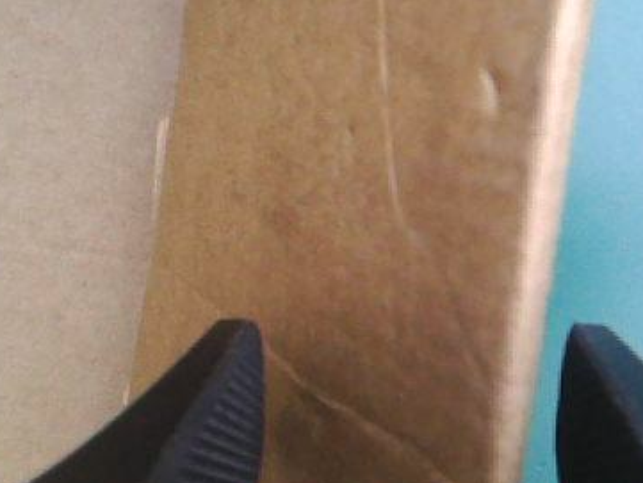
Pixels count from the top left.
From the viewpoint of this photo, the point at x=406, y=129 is eleven centimetres away.
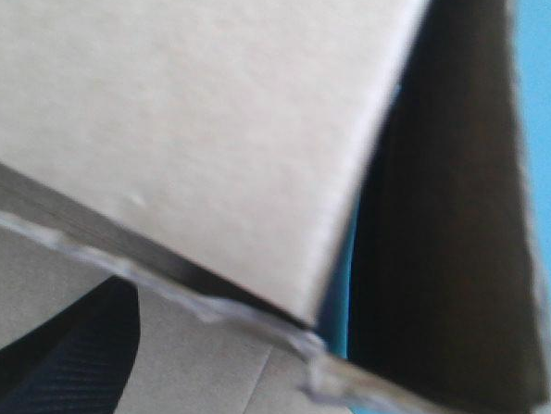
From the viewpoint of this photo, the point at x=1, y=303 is twenty-four centimetres away.
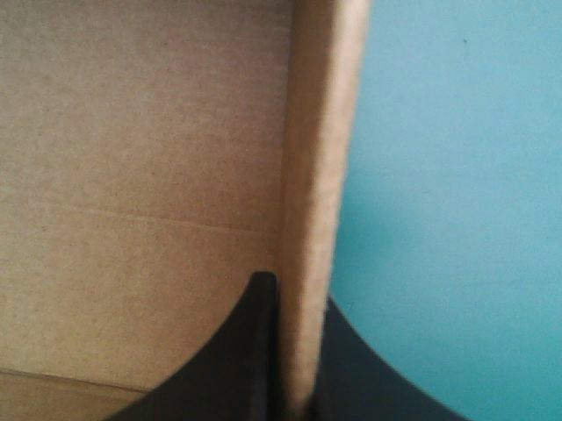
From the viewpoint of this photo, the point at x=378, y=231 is nineteen centimetres away.
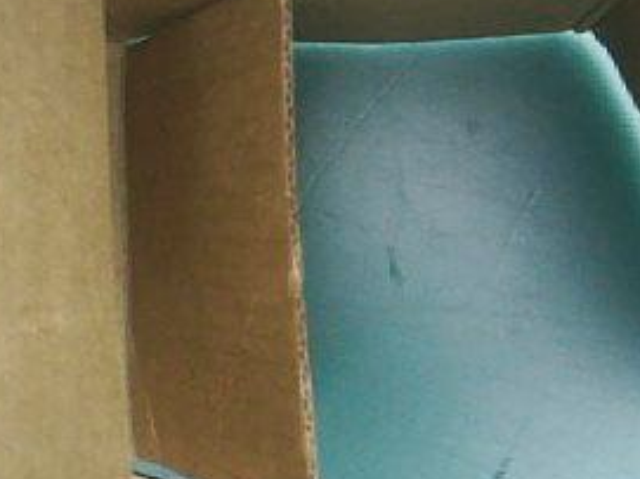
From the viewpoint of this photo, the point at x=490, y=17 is twenty-five centimetres away.
